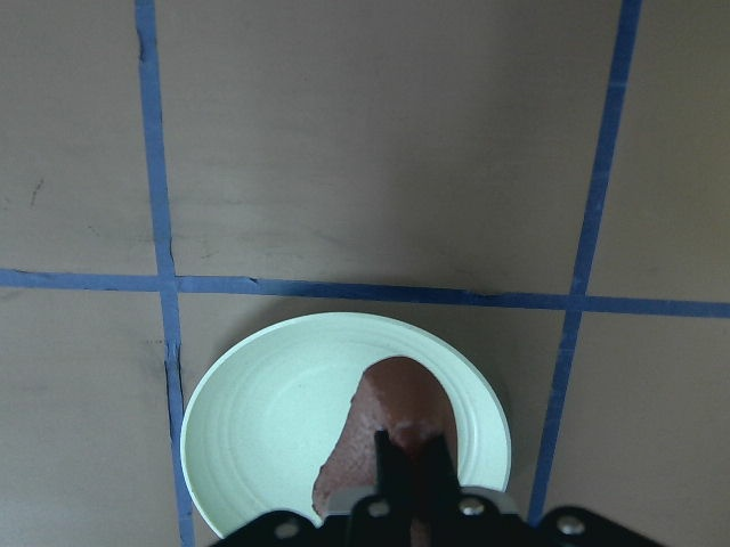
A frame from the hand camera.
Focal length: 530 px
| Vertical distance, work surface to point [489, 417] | 19 millimeters. |
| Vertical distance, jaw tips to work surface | 155 millimeters. |
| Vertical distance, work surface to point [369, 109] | 0 millimeters. |
